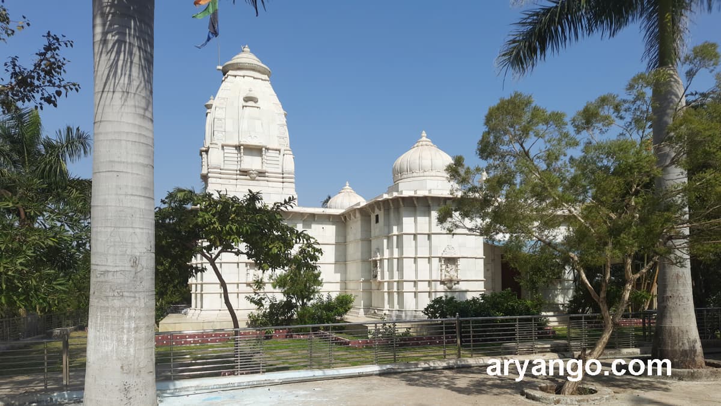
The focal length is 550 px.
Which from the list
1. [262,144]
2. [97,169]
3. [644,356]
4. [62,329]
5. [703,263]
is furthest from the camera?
[262,144]

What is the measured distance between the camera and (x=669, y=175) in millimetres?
10961

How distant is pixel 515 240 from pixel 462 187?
156 centimetres

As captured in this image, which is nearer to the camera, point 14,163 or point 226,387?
point 226,387

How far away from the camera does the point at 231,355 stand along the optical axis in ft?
44.4

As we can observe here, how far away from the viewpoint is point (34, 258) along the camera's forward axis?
961 cm

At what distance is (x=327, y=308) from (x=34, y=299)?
13.0 m

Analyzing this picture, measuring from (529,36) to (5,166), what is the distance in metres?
12.5

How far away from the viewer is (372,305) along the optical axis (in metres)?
26.5

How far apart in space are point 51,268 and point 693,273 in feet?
57.5

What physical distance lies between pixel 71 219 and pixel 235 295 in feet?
52.2

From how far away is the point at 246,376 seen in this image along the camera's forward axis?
10.4 meters

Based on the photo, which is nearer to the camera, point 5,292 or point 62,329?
point 5,292

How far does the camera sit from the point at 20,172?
13148mm

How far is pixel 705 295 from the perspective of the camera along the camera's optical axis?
18125 millimetres

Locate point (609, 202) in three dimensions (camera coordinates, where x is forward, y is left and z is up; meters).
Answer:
(8.52, -3.82, 0.01)

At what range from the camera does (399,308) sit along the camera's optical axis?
79.5 ft

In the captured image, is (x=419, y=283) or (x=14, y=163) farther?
(x=419, y=283)

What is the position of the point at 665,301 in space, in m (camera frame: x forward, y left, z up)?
(11.62, -6.38, -2.05)

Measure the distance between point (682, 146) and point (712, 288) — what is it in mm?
11844

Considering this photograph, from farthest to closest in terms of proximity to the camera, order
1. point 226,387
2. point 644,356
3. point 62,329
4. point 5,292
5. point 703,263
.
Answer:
point 62,329, point 703,263, point 644,356, point 226,387, point 5,292

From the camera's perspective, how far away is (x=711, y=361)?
451 inches

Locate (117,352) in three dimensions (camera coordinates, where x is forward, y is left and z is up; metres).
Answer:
(5.44, 2.38, -1.47)
